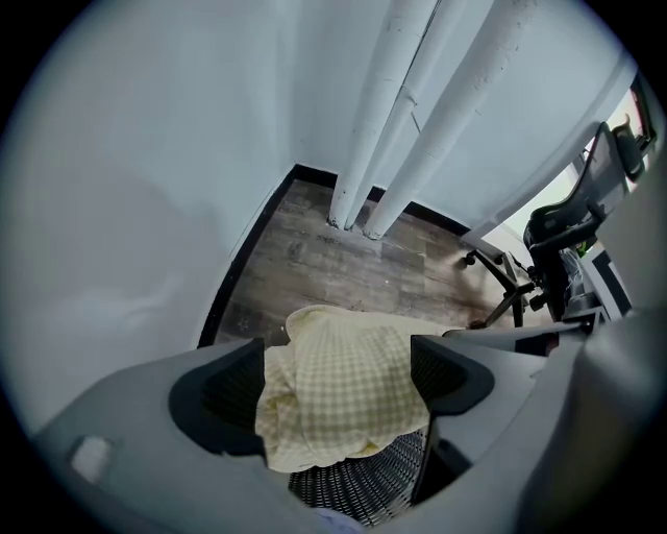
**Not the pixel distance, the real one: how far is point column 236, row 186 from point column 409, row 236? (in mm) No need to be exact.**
702

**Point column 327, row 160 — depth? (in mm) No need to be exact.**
598

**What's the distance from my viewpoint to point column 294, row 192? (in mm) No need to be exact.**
675

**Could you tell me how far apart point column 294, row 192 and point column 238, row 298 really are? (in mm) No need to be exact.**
513

